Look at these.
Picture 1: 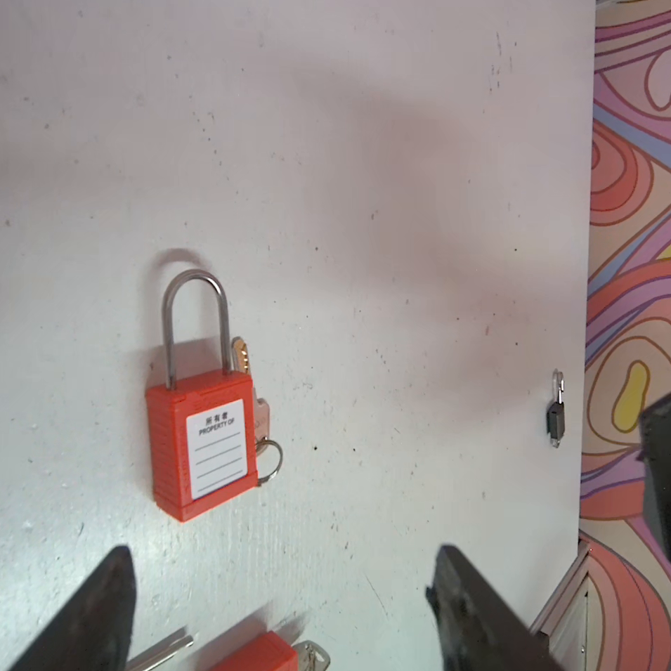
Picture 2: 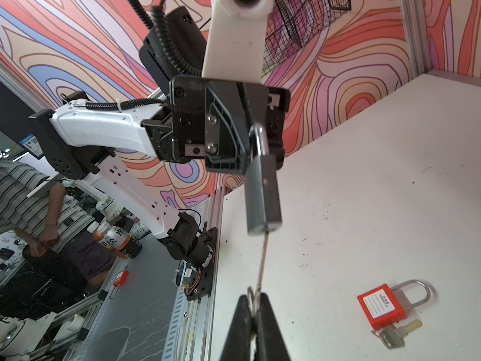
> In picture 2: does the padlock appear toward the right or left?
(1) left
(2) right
2
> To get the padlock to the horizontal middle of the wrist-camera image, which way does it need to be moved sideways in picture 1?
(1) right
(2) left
1
